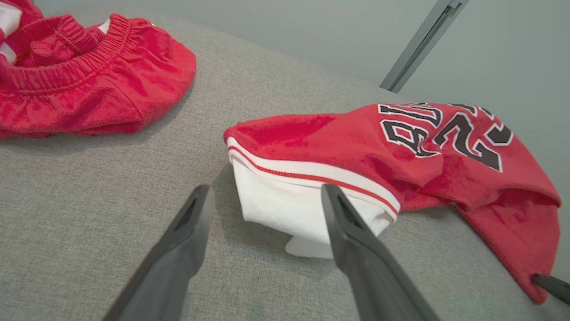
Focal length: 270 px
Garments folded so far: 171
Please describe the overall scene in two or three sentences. Two red fabric items, which appear to be pieces of clothing, lie on a grey surface. The one nearer the centre has a white section and black-and-white lettering, while the other is bunched up at the upper left. Two dark gripper fingers extend into view from the bottom edge.
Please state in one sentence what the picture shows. The picture shows a gripper positioned above a grey surface on which red and white garments are lying.
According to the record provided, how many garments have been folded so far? 171 garments
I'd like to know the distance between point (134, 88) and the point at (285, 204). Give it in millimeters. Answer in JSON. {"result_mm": 141}
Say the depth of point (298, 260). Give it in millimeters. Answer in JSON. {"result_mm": 189}
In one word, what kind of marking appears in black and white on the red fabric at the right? Lettering
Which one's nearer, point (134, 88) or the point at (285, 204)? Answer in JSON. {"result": "point at (285, 204)"}
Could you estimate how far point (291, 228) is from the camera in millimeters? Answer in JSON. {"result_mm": 157}
